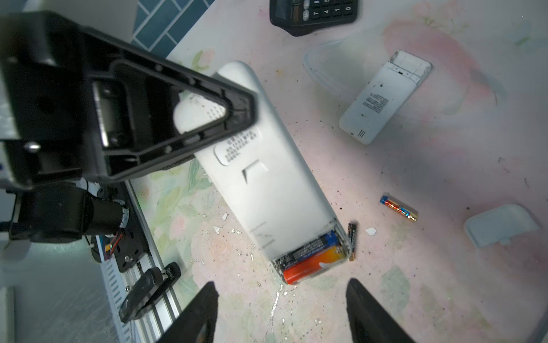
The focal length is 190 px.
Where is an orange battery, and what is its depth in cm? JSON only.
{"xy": [318, 261], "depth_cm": 11.8}
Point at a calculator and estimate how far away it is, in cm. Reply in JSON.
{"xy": [299, 16], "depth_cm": 33.0}
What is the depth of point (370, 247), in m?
0.25
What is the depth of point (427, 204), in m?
0.24
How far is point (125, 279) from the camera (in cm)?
36.7
